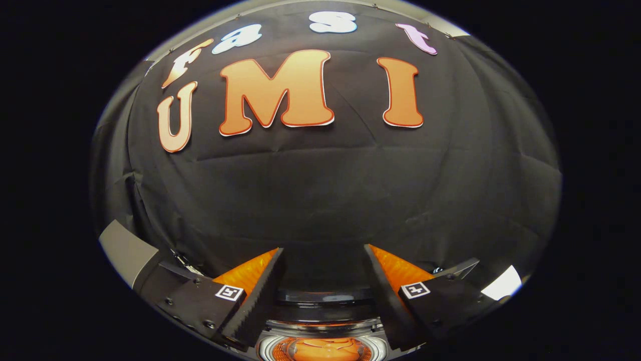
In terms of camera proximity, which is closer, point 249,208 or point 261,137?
point 261,137

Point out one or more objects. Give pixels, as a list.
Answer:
- washing machine (320, 346)

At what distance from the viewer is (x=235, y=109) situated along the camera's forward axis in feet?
1.40

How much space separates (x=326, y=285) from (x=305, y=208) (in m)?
0.57

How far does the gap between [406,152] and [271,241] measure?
65.8 cm

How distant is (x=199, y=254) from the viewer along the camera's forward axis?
72.2 centimetres

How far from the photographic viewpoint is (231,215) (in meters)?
0.58

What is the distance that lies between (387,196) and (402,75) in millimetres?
515

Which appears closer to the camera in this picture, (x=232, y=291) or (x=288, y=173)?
(x=232, y=291)

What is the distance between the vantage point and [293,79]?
40.1 cm

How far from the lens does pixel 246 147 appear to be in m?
0.48

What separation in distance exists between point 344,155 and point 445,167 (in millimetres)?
426

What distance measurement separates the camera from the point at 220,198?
554 millimetres

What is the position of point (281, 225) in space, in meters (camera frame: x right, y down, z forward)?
(-0.165, 0.169, 0.597)

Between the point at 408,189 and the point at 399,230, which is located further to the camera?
the point at 399,230

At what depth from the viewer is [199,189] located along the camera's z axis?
1.768ft

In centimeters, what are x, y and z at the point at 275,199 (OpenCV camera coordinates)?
(-17.1, 4.8, 55.3)

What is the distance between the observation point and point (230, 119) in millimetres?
438
